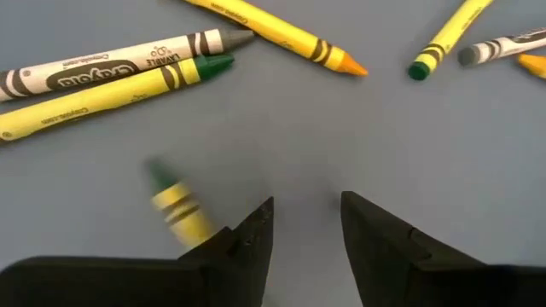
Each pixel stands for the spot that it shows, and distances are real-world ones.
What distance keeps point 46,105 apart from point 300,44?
89mm

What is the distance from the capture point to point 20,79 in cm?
8.7

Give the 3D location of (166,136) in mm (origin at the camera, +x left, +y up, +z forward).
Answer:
(40, 8, 101)

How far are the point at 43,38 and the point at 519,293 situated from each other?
0.141 m

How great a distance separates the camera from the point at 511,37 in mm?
122

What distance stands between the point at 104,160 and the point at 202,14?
0.214 ft

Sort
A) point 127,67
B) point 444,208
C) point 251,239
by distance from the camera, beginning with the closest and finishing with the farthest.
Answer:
point 251,239
point 127,67
point 444,208

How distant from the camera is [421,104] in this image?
0.119 m

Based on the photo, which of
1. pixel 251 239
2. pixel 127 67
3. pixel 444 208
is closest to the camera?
pixel 251 239

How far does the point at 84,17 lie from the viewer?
9.8 cm

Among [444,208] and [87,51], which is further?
[444,208]

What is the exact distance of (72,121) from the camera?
95 millimetres

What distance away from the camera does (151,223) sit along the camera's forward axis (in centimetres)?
9.9

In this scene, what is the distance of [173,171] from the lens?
3.98 inches

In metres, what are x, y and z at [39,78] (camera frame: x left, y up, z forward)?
(0.076, 0.025, 0.088)

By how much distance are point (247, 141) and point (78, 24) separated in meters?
0.073

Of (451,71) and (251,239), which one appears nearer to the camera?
(251,239)

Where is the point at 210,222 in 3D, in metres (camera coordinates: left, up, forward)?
(0.024, -0.024, 0.103)

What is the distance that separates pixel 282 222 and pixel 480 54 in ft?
0.365

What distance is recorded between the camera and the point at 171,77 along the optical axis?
0.096m

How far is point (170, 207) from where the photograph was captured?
10.0 centimetres

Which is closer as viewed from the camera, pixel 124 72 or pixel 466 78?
pixel 124 72

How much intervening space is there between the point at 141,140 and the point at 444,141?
0.407 feet
